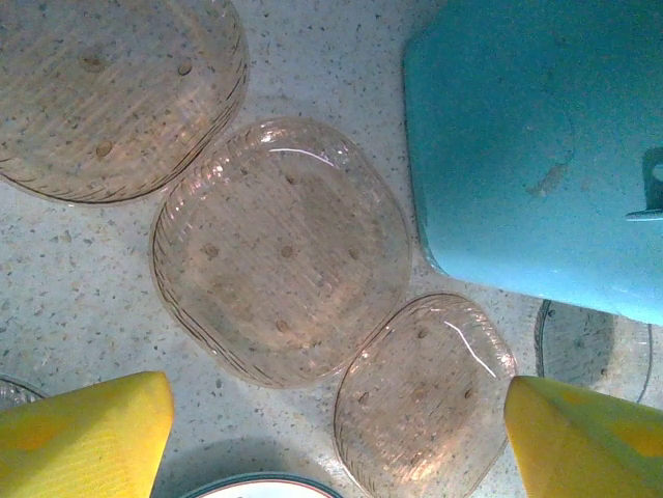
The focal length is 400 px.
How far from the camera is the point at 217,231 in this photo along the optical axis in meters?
0.232

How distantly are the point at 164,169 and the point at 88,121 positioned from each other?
0.044m

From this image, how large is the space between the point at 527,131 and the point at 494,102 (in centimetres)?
2.7

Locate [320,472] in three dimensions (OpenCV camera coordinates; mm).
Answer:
(-7, 145, 260)

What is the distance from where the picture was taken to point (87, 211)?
0.207 m

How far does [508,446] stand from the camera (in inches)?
12.81

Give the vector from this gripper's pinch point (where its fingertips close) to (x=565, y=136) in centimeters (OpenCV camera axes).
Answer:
(9.5, -8.0, 7.2)

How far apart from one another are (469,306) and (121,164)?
0.824 ft

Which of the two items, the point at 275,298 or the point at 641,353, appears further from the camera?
the point at 641,353

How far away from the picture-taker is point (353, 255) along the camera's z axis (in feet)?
0.873

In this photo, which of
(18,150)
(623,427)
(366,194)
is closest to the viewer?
(623,427)

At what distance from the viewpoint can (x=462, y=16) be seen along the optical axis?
0.217 m

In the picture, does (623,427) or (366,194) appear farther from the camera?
(366,194)

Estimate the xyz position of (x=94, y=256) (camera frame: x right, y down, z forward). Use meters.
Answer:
(-0.123, 0.004, 0.208)

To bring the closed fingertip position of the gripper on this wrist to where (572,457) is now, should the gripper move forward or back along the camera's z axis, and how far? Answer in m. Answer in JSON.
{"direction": "back", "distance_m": 0.025}

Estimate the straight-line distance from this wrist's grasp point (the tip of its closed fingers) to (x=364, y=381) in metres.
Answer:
0.188

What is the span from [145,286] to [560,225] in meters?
0.208

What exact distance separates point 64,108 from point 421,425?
0.969 feet

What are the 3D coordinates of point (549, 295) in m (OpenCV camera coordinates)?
(0.111, 0.024, 0.204)

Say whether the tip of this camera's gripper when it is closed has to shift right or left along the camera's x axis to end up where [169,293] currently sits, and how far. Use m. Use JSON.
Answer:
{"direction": "left", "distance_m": 0.087}

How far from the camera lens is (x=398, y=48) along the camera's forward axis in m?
0.279

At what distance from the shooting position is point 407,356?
285 millimetres

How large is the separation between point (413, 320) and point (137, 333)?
178 millimetres

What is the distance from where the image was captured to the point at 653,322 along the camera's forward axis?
0.158 metres

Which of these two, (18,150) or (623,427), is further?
(18,150)

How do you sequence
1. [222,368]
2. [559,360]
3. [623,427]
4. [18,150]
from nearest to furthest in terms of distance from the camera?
[623,427] < [18,150] < [222,368] < [559,360]

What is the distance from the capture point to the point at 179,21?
22.1 cm
